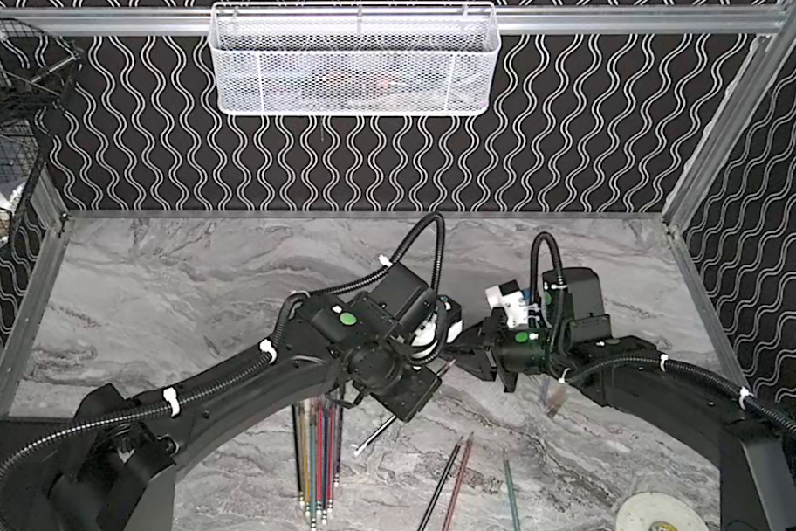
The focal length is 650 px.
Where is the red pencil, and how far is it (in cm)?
(471, 442), 94.9 cm
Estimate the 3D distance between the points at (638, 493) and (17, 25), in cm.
110.0
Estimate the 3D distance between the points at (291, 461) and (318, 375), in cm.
39.9
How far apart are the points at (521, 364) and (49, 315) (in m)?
0.764
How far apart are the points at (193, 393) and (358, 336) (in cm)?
16.3
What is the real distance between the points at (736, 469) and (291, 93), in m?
0.689
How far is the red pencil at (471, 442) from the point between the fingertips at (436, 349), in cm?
16.6
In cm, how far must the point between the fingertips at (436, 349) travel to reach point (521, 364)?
12.6
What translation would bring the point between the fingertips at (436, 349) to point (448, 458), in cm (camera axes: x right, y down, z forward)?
2.3, 15.9, 4.2
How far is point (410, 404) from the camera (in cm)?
73.3
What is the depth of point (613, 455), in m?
0.931
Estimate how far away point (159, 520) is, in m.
0.488
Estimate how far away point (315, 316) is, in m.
0.604
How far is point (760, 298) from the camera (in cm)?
103.2
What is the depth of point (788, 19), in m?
0.933
